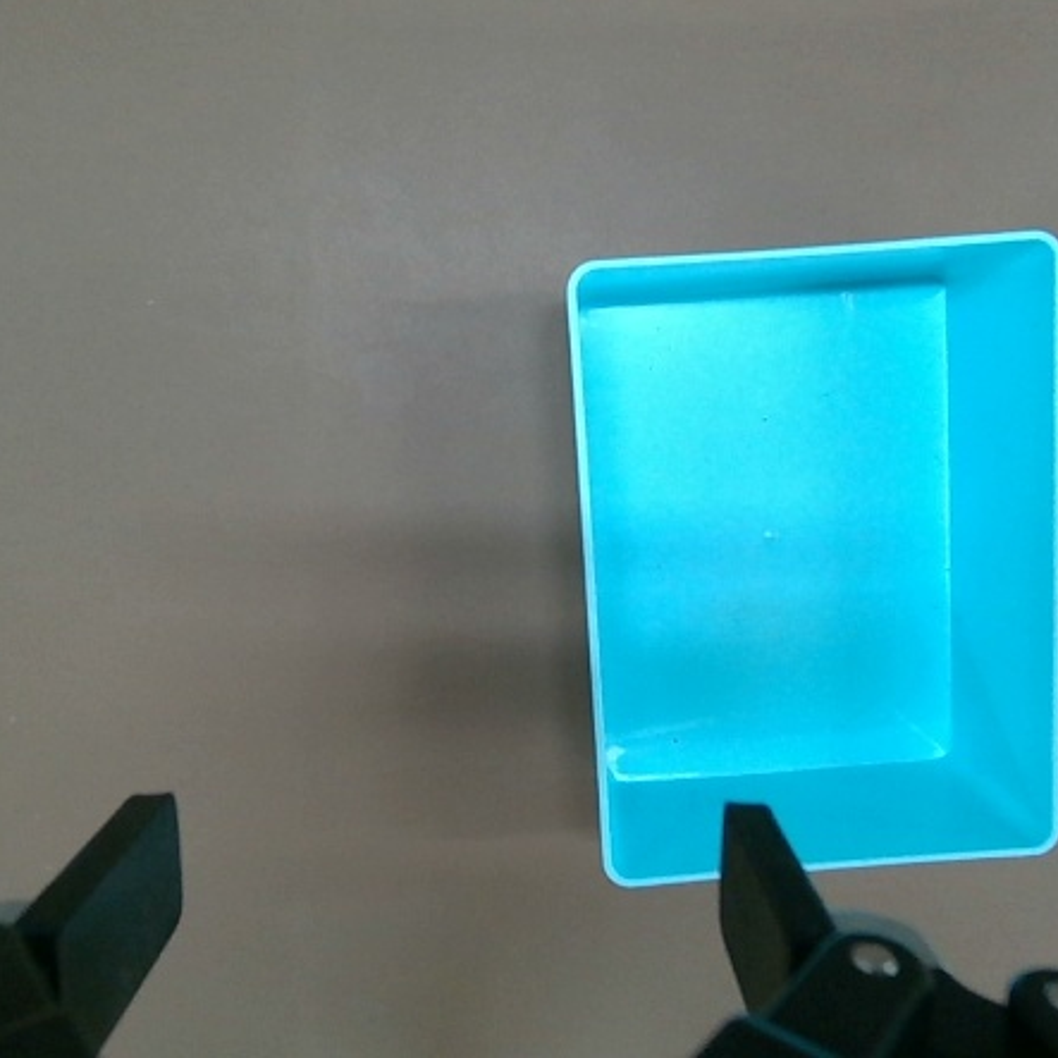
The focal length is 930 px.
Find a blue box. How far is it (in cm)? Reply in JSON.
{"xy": [825, 431], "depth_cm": 54.8}
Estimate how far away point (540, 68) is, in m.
0.523
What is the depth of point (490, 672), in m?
0.565
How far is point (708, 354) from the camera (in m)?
0.542
